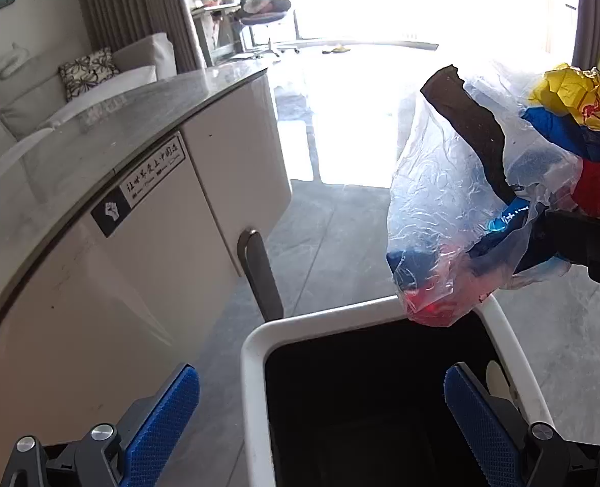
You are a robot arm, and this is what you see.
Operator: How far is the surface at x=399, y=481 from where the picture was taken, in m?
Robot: approximately 0.298 m
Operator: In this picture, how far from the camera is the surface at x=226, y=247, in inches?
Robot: approximately 15.8 in
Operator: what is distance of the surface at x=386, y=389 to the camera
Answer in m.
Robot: approximately 0.310 m
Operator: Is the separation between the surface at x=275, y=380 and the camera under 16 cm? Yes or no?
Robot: no
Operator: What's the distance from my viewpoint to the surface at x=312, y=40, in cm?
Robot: approximately 329.3 cm
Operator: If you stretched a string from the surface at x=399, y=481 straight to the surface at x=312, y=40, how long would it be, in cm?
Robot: approximately 412.0 cm
